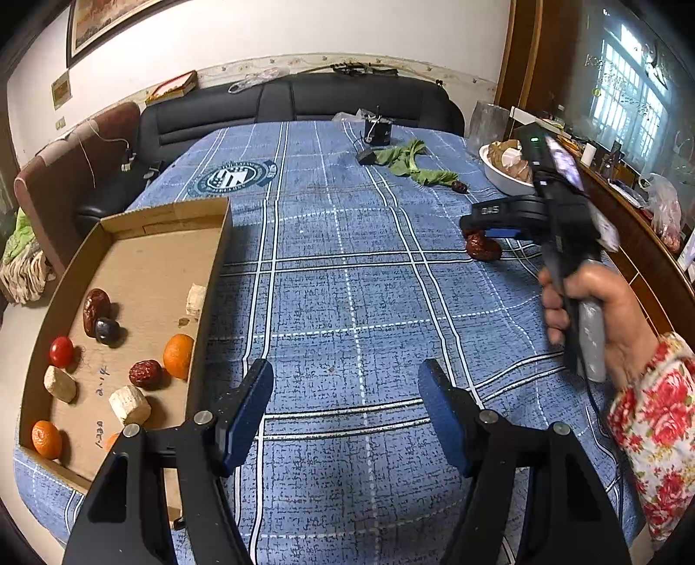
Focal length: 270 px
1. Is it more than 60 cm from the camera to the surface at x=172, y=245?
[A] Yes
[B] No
B
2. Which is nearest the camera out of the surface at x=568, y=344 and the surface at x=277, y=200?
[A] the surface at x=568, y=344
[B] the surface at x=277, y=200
A
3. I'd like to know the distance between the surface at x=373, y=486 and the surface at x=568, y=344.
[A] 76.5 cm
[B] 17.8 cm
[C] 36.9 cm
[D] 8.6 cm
B
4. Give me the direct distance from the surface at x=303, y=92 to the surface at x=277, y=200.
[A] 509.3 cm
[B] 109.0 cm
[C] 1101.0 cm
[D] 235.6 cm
B
